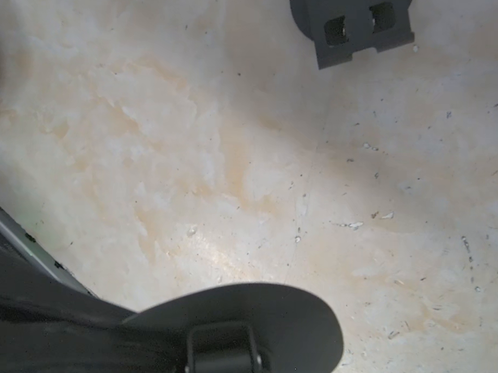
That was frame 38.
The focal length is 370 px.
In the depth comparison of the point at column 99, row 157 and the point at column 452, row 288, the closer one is the point at column 452, row 288.
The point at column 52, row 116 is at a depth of 34 centimeters.
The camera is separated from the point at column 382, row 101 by 25 centimeters.
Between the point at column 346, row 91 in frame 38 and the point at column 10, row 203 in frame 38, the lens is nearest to the point at column 346, row 91 in frame 38.
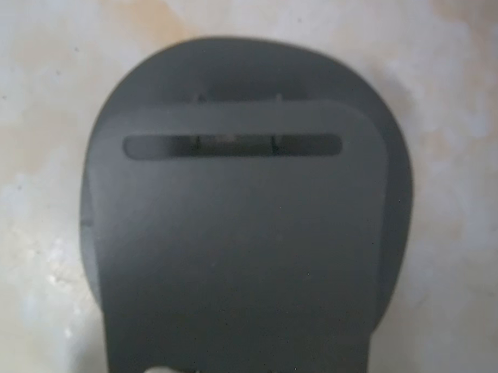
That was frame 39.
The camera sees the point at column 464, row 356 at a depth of 10 centimeters.
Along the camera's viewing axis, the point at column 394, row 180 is 9 centimeters out.
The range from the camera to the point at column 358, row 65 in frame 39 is 9 centimeters.
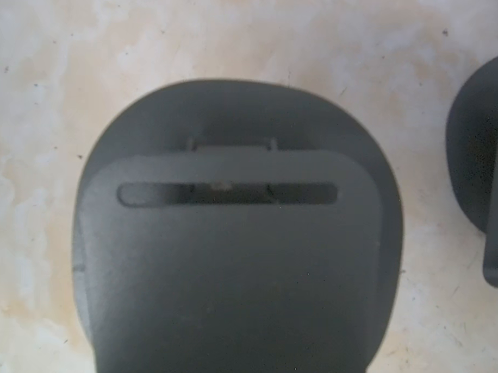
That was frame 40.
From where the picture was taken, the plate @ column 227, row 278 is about 7 centimeters away.
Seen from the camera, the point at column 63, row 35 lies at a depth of 18 centimeters.
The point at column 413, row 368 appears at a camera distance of 18 centimeters.
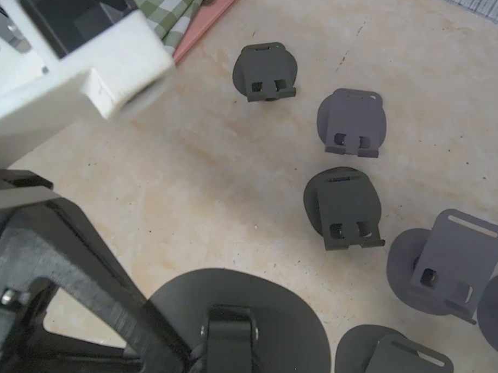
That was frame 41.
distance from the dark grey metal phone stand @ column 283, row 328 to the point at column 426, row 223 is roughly 32 centimeters
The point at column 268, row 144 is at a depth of 44 centimeters.
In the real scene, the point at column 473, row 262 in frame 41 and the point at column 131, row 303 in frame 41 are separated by 31 centimeters, point to point.
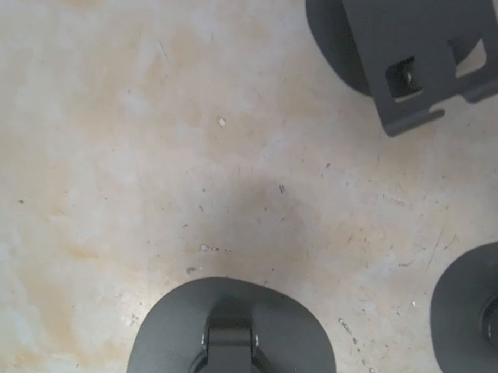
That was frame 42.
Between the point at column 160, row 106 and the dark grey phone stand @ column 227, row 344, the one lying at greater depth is the point at column 160, row 106.
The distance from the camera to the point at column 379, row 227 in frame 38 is 26 centimeters.
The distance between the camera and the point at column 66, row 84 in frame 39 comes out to 9 centimeters.
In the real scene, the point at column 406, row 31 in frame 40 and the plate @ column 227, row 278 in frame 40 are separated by 15 centimeters, point to point.
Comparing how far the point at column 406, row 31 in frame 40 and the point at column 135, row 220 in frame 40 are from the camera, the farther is the point at column 406, row 31 in frame 40.
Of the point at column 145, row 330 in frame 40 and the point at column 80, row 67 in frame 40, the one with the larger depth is the point at column 80, row 67 in frame 40.
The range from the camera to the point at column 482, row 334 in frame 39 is 9 centimeters.
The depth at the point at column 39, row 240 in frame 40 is 20 centimeters.
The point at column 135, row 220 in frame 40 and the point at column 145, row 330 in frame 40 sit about 2 centimeters from each other.
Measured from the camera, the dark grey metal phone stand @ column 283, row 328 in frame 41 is 14 centimeters away.
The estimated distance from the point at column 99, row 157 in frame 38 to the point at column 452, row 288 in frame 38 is 30 centimeters.
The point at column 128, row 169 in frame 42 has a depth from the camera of 20 centimeters.
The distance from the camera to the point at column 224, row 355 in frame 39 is 8 centimeters.
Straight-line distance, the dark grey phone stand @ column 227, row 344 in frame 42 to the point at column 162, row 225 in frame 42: 9 centimeters.
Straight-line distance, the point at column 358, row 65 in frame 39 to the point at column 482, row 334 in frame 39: 7 centimeters.
